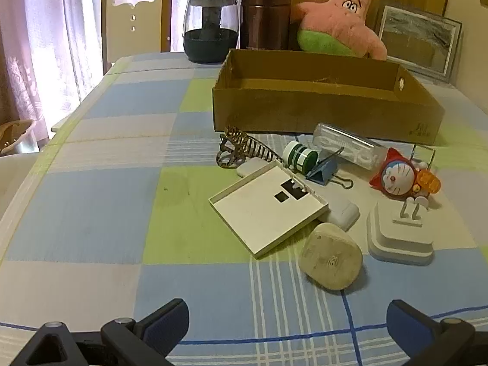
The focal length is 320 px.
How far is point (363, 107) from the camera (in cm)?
41.7
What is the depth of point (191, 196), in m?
0.34
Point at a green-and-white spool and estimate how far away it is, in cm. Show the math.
Position in the image: (298, 157)
Opposite edges: (284, 150), (314, 165)
Size in pixels = √((314 − 284)² + (165 − 150)²) = 34 px
Actual size ≈ 4.1 cm
Depth = focal length × actual size / size in pixels = 320 × 4.1 / 34 = 38.6 cm
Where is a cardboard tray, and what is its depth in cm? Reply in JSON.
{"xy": [276, 91], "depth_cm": 39.4}
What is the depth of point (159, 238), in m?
0.29
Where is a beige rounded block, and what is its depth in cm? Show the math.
Position in the image: (331, 258)
Opposite edges: (306, 239), (357, 275)
Size in pixels = √((357 − 306)² + (275 − 239)²) = 62 px
Actual size ≈ 5.1 cm
Depth = focal length × actual size / size in pixels = 320 × 5.1 / 62 = 26.3 cm
